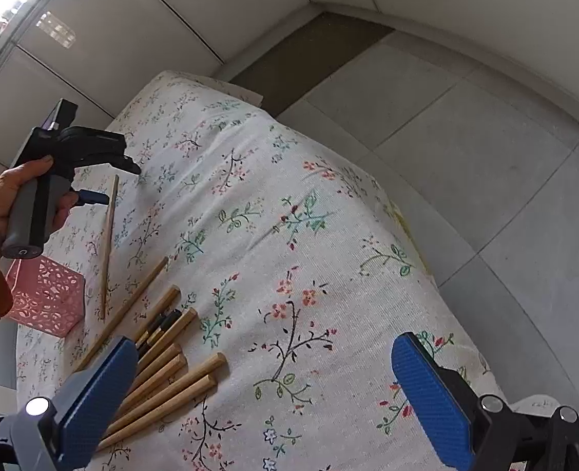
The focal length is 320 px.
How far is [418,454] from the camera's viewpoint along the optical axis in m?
0.110

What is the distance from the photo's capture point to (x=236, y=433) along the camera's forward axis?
6.32 inches

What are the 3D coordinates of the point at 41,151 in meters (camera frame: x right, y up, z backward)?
(-0.263, 0.096, -0.254)

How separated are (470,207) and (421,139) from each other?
0.574 feet

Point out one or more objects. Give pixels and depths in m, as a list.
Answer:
- pink holder (51, 294): 0.285 m

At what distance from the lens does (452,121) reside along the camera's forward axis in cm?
53.6

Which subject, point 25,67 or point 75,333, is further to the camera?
point 25,67

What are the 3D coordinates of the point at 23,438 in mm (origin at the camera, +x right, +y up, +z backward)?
(-62, -48, -42)

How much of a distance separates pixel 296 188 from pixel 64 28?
98.1cm

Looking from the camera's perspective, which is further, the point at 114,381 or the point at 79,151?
the point at 79,151

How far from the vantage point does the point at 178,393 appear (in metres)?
0.190

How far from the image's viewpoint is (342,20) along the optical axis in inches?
35.14

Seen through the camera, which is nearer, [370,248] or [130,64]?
[370,248]

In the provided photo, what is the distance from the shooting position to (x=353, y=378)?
145 millimetres

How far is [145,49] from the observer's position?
80.0 centimetres

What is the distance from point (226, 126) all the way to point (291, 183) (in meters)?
0.138

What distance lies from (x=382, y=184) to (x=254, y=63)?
751mm

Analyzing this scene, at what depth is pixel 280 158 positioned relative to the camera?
0.244m
